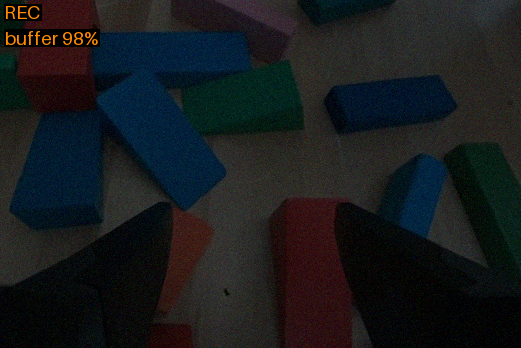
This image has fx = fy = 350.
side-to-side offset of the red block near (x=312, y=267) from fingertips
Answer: right by 1.0 inches
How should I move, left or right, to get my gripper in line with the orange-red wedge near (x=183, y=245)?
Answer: left
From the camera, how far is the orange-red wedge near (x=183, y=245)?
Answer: 5.7 inches
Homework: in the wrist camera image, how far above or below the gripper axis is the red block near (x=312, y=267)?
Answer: down by 1.4 inches
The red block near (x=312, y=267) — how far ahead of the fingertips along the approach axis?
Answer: 0.8 inches
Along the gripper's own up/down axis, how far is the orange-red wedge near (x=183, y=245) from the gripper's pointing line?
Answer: down by 1.2 inches
